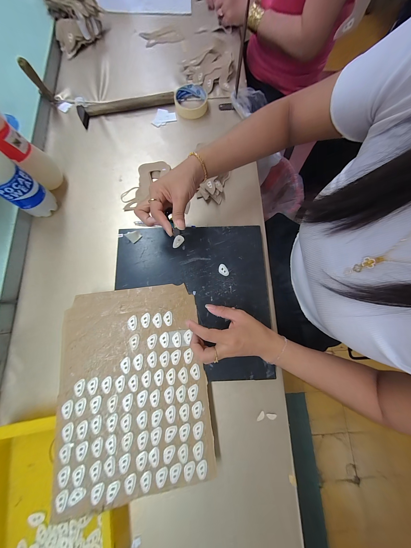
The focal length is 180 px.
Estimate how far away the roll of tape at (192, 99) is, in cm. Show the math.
Opposite edges: (190, 84), (190, 120)
Physical size ≈ 9.5 cm
Size in the image = 120 − 84 = 36 px
Distance = focal length × physical size ÷ size in the image = 180 × 9.5 ÷ 36 = 47.5 cm
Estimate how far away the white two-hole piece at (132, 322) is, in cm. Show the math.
Opposite edges: (132, 315), (132, 331)
Physical size ≈ 2.8 cm
Size in the image = 331 − 315 = 16 px
Distance = focal length × physical size ÷ size in the image = 180 × 2.8 ÷ 16 = 31.5 cm
